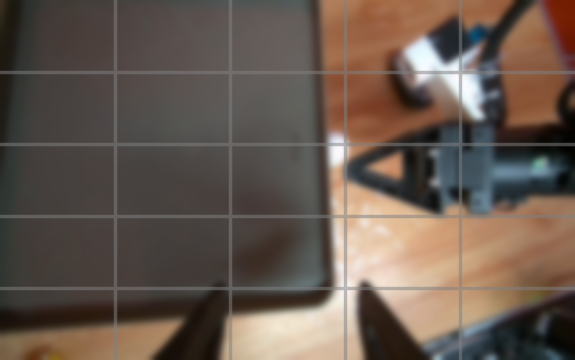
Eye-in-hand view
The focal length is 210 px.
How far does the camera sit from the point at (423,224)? About 35.5 cm.
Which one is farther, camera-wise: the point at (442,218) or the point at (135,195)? The point at (442,218).
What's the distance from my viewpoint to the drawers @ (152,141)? Roughly 12.7 cm from the viewpoint.
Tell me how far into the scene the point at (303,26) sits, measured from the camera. Looks like 14.2 cm.
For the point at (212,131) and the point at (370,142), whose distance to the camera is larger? It's the point at (370,142).
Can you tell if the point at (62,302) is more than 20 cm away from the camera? nope
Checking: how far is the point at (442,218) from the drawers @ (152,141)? Somewhere around 43.1 cm.
